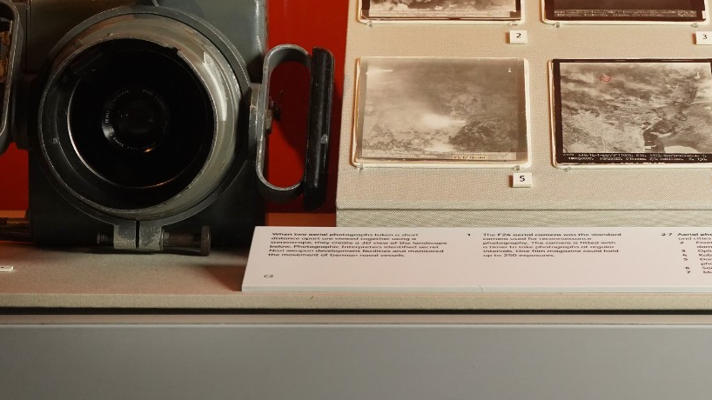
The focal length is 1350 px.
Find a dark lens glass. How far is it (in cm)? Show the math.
Pixel: (137, 119)
Edges: (100, 44), (178, 192)
Apparent size = sqrt((178 - 100)^2 + (192 - 44)^2) = 167 px
Real size: about 12.6 cm
Distance from the camera = focal length * real size / apparent size = 1350 * 12.6 / 167 = 101.9 cm
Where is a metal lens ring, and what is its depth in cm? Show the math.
Pixel: (140, 117)
Edges: (131, 15), (148, 217)
Apparent size = sqrt((148 - 131)^2 + (217 - 15)^2) = 203 px
Real size: about 15.2 cm
Distance from the camera = focal length * real size / apparent size = 1350 * 15.2 / 203 = 101.1 cm
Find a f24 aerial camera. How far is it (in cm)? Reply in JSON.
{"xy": [130, 89], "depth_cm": 102.7}
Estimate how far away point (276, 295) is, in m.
0.934
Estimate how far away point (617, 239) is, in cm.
98.1
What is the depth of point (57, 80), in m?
0.995
